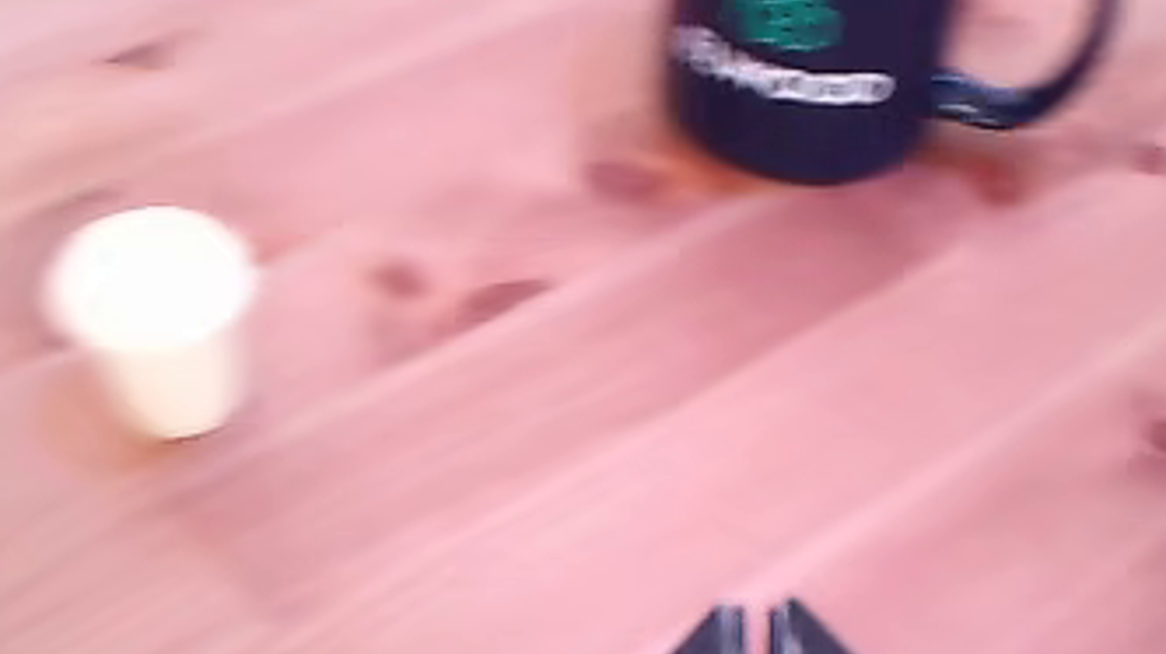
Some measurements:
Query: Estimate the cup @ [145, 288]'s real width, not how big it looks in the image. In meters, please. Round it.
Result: Maybe 0.04 m.
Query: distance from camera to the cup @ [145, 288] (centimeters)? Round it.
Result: Around 32 cm.
